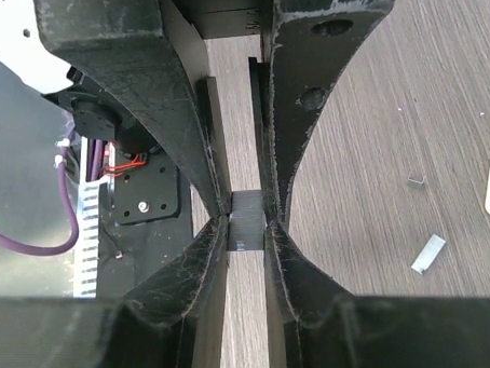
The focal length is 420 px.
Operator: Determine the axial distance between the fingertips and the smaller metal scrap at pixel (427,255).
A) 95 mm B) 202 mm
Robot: A) 95 mm
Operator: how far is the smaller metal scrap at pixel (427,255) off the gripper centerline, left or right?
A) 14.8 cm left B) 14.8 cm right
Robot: B) 14.8 cm right
